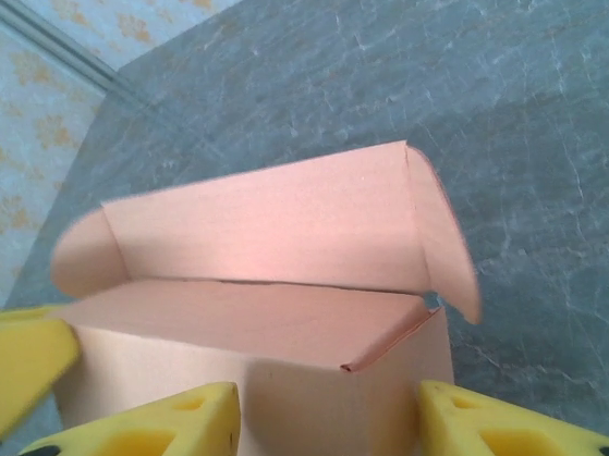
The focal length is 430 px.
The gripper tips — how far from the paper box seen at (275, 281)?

57 millimeters

